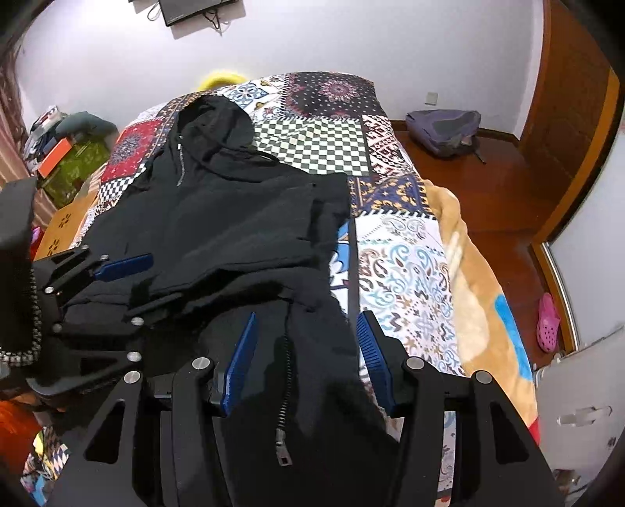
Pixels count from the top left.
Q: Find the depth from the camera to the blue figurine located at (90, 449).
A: I don't see the blue figurine anywhere in the frame.
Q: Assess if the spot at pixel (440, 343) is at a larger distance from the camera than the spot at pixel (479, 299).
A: No.
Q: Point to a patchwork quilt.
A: (402, 265)
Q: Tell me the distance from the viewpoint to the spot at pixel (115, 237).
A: 0.299 m.
